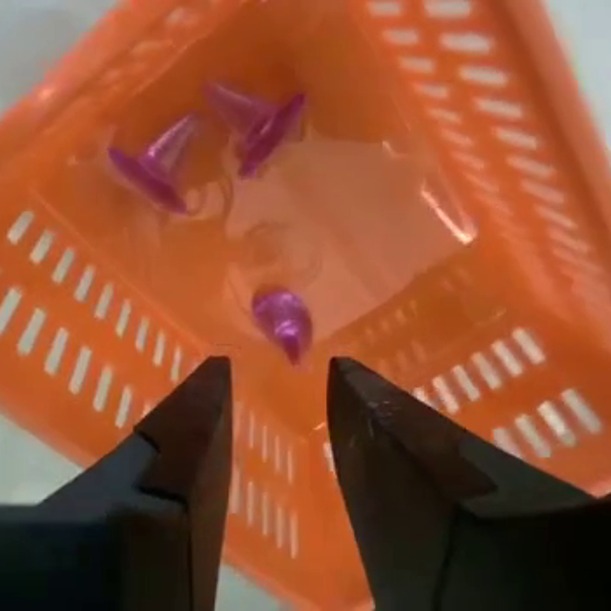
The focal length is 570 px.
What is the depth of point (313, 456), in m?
0.19
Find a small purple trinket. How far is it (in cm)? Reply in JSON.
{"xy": [283, 316], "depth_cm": 16.9}
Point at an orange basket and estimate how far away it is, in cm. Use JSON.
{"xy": [435, 217], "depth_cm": 15.8}
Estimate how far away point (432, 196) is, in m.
0.15
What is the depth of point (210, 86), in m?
0.13
